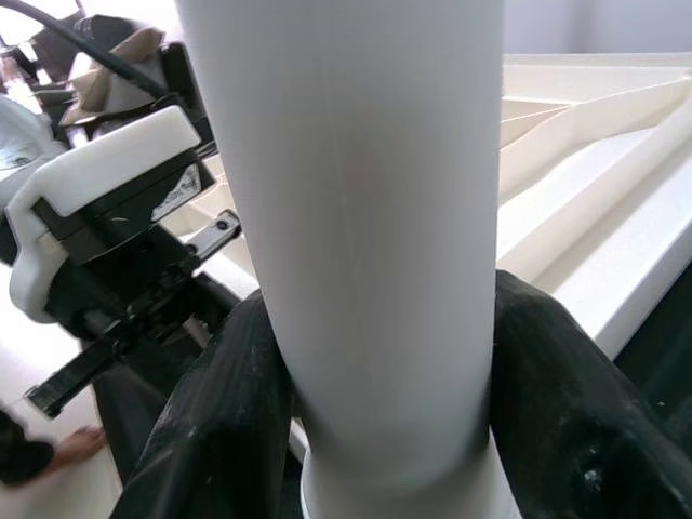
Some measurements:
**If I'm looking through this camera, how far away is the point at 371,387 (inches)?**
The camera is 2.4 in from the point at 371,387.

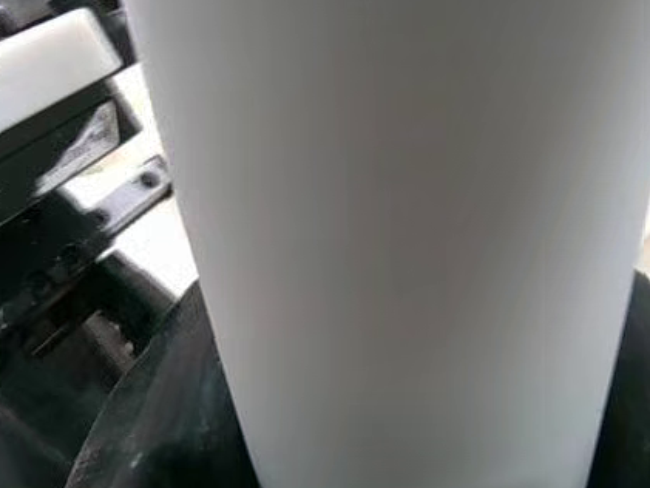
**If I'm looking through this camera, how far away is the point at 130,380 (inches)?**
The camera is 2.5 in from the point at 130,380.

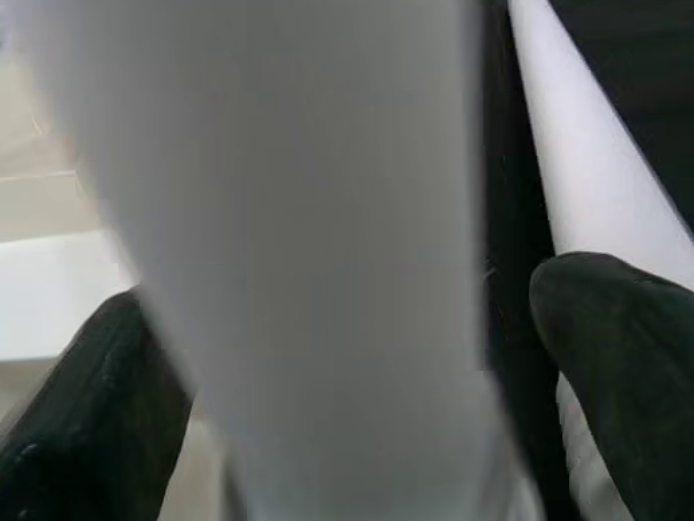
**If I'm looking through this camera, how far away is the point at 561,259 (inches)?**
The camera is 4.0 in from the point at 561,259.

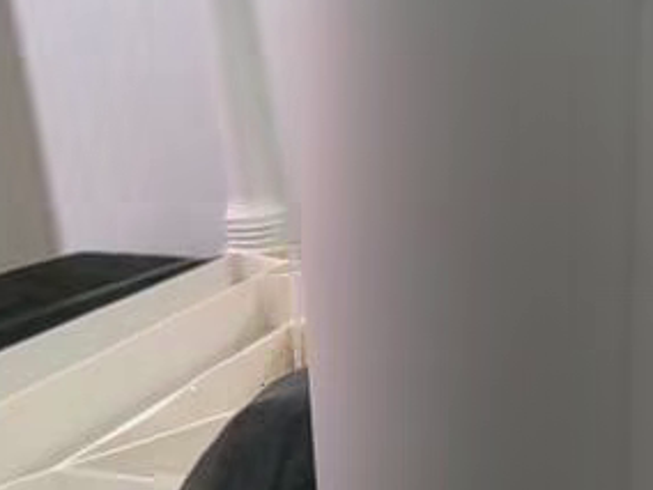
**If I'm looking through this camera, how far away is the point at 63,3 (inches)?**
The camera is 35.2 in from the point at 63,3.

